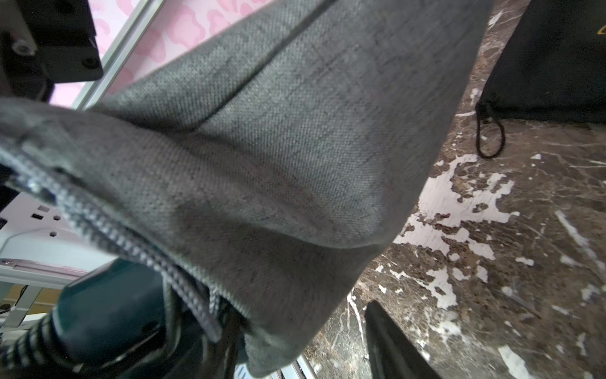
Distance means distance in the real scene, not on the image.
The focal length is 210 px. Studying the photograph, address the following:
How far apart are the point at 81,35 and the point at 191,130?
112 millimetres

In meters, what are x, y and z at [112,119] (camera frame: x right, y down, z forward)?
(-0.057, -0.020, 0.064)

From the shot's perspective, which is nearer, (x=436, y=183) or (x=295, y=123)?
(x=295, y=123)

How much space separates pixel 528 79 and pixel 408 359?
345mm

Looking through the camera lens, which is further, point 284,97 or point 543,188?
point 543,188

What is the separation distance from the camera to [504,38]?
0.990ft

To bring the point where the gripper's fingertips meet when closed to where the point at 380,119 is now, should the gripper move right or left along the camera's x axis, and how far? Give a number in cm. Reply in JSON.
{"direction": "right", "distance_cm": 2.8}

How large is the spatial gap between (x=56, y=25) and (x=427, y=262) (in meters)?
0.344

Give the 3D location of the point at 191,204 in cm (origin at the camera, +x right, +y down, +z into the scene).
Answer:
(-3.1, 0.4, 6.1)

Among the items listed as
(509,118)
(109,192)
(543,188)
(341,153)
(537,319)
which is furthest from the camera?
(509,118)

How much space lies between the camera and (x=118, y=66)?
46.1 cm

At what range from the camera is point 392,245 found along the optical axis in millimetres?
284

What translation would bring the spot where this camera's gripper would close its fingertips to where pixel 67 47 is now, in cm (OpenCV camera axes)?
(-12.1, -11.9, 1.4)

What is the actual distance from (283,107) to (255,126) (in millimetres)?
11

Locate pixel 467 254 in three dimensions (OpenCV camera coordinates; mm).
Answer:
(179, 64, 227)

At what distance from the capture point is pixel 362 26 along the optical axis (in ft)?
0.210

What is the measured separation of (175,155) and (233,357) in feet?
0.241

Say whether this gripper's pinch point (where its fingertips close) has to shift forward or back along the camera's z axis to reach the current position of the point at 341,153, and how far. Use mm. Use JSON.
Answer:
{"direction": "back", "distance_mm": 18}

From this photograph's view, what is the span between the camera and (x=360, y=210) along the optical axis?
8.8cm

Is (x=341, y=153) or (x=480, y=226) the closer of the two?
(x=341, y=153)

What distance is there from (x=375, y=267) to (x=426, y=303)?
0.223 ft

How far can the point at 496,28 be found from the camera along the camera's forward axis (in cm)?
31.7

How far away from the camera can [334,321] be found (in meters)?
0.292

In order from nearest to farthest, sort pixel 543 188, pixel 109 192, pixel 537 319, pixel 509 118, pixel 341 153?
pixel 109 192
pixel 341 153
pixel 537 319
pixel 543 188
pixel 509 118

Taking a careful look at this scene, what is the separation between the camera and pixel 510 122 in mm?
252

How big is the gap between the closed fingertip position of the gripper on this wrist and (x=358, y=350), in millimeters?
220

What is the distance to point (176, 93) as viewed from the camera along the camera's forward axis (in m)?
0.065
